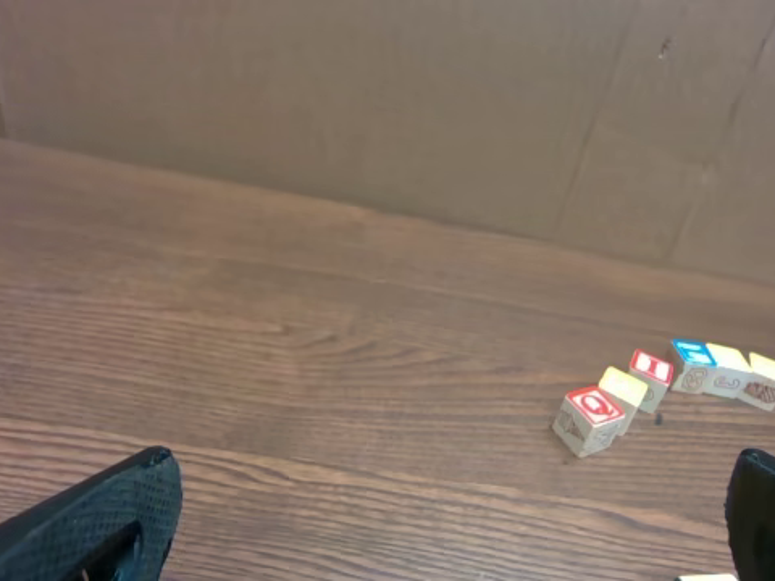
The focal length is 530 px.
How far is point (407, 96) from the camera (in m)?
0.548
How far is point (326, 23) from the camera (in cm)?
51.4
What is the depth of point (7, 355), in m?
0.312
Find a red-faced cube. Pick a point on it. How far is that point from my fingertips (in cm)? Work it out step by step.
Where the fingertips would meet: at (440, 477), depth ~ 9.5 cm
Red-faced cube: at (590, 418), depth ~ 32.3 cm
Forward = object depth - fingertip depth = 32.3 - 9.5 = 22.8 cm
Right of the fingertips ~ 9.0 cm
Down from the fingertips ~ 4.5 cm
Straight-line distance = sqrt(forward**2 + right**2 + down**2) = sqrt(22.8**2 + 9.0**2 + 4.5**2) = 24.9 cm
